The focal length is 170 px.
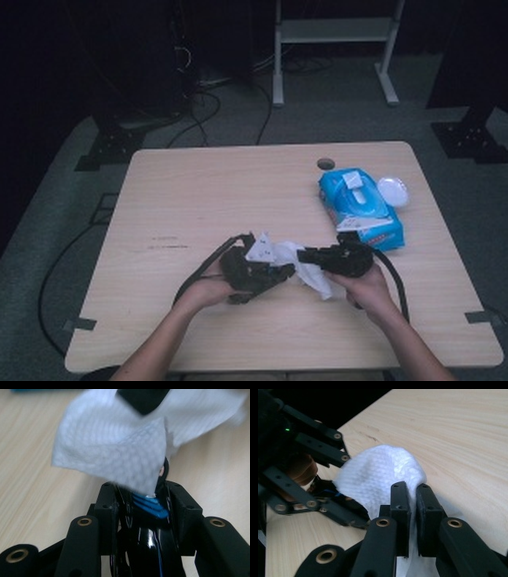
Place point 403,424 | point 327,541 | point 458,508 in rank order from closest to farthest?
point 458,508 → point 327,541 → point 403,424

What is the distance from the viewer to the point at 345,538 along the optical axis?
0.714 ft

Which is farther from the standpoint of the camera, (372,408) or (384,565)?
(372,408)

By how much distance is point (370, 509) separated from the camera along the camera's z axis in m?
0.119

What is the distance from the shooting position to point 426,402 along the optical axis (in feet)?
1.175

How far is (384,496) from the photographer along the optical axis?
122 millimetres

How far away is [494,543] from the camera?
0.138 metres

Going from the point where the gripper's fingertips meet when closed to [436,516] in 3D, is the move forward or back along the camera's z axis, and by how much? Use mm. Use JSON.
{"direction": "back", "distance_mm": 39}

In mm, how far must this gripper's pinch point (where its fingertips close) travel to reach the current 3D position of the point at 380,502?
20

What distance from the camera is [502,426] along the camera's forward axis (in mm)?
219

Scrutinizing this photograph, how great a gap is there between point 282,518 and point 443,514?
32.1 cm

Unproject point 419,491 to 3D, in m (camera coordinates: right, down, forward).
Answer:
(0.020, 0.005, 0.093)

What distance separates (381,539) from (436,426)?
0.269 m

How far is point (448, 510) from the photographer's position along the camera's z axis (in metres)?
0.177

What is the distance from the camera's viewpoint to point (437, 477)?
8.38 inches

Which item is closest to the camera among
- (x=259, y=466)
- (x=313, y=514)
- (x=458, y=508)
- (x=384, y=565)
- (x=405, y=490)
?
(x=384, y=565)

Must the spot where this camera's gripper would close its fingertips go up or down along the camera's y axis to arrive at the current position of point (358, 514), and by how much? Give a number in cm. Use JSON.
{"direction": "down", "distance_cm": 2.0}

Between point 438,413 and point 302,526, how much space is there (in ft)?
0.998

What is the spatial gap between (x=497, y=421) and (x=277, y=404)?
0.858 feet

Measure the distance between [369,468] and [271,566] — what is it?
0.743ft

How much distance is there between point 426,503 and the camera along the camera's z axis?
0.078 metres

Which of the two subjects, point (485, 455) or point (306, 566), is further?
point (485, 455)

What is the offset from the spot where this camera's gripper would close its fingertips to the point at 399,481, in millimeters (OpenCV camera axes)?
(-3, -10, 7)

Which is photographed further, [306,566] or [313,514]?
[313,514]

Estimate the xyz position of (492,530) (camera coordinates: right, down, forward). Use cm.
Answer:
(9.8, 4.2, 14.6)

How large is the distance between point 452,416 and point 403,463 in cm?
21.6

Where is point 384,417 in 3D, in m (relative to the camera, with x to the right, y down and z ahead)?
(0.005, -0.156, 0.405)
